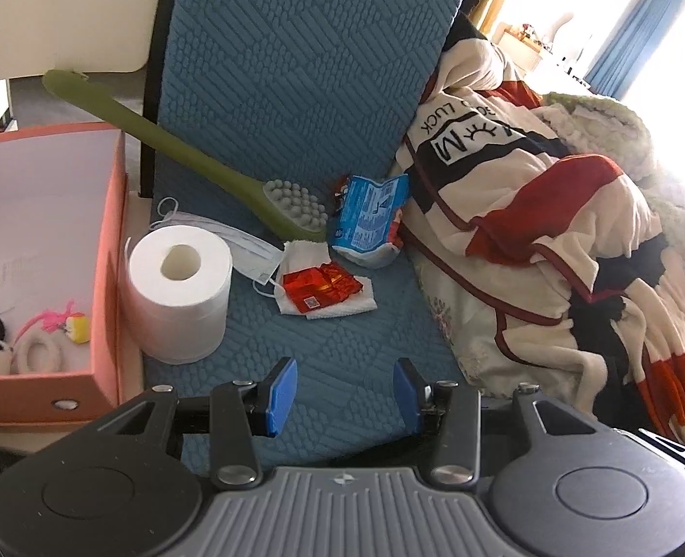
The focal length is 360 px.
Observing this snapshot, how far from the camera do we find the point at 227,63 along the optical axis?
35.9cm

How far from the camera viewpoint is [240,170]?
47.5 cm

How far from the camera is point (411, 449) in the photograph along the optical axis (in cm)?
37.1

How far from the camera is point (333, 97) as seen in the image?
441mm

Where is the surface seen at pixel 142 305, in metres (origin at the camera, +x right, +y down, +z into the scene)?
(-0.162, 0.022, 0.266)

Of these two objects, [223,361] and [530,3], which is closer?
[223,361]

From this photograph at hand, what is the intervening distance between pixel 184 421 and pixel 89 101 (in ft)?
1.390

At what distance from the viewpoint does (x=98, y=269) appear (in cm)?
23.9

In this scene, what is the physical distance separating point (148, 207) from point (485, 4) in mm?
1637

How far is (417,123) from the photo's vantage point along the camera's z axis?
0.492 metres

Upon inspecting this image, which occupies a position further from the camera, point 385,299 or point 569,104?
point 569,104

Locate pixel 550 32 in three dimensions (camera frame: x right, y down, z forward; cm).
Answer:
(153.6, -182.8, 193.1)

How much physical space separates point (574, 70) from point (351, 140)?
2.845 metres

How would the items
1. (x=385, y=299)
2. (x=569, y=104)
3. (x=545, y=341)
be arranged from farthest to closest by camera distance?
1. (x=569, y=104)
2. (x=385, y=299)
3. (x=545, y=341)

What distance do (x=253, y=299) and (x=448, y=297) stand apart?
24.9 cm

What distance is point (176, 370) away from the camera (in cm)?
32.8

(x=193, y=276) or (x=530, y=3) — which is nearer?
(x=193, y=276)

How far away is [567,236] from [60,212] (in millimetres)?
616

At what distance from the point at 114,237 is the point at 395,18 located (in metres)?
0.415

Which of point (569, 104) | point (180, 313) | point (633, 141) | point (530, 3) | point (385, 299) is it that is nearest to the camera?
point (180, 313)

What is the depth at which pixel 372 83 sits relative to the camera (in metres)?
0.440

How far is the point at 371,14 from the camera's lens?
0.365 meters

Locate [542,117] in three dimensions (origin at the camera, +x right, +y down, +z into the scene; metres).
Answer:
(0.441, -0.356, 0.667)
